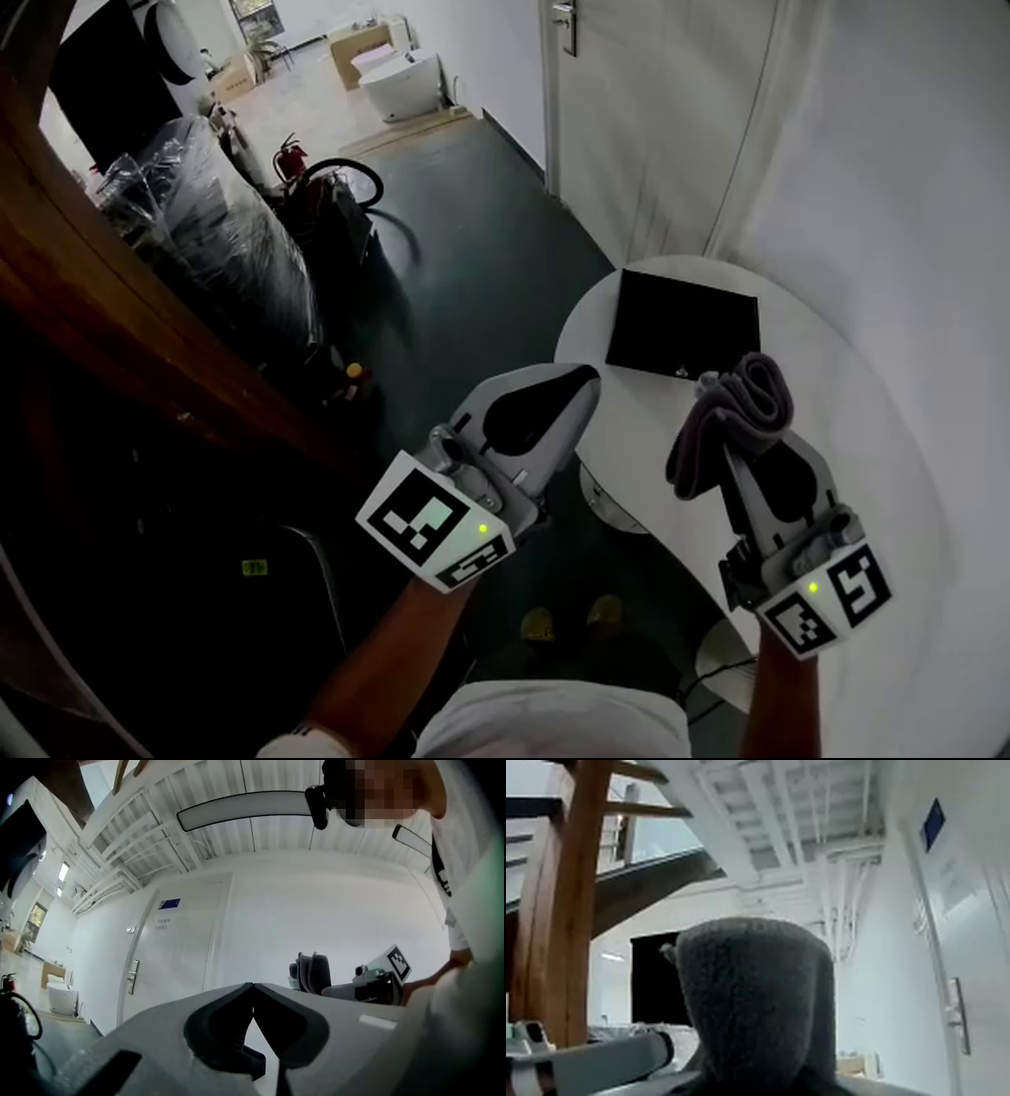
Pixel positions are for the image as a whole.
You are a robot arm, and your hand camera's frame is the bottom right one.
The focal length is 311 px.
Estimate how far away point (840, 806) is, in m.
2.377
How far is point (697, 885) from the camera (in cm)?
329.1
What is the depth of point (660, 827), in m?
4.197
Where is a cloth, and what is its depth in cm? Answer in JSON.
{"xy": [755, 993], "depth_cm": 8.9}
